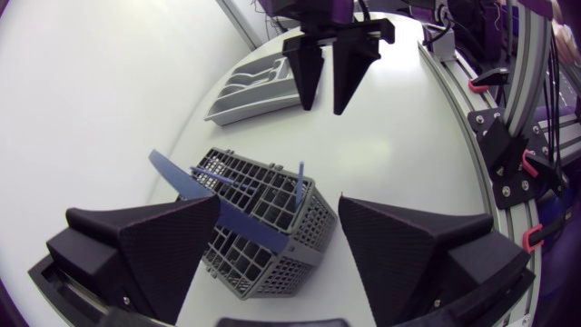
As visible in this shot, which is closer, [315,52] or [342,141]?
[315,52]

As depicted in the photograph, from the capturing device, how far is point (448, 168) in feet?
0.775

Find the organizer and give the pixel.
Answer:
(250,86)

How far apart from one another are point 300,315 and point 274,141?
35.5 cm

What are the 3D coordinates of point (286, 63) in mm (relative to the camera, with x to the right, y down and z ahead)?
(14, -268, 611)

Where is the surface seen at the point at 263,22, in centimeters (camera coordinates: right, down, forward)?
(-14.5, -100.3, 141.9)

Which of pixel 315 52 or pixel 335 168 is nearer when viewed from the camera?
pixel 315 52

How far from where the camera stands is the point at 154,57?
699 millimetres

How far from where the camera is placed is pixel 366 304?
0.627 ft

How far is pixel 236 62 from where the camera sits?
1210mm

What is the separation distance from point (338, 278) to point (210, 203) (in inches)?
9.19

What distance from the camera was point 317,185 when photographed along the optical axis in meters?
0.344

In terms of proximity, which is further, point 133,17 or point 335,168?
point 133,17

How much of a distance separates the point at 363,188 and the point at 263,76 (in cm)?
52.2

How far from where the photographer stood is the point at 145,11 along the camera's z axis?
2.077 feet

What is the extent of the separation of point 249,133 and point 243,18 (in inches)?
28.14

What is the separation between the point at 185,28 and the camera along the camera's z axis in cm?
85.7

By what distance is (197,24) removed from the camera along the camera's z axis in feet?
3.050
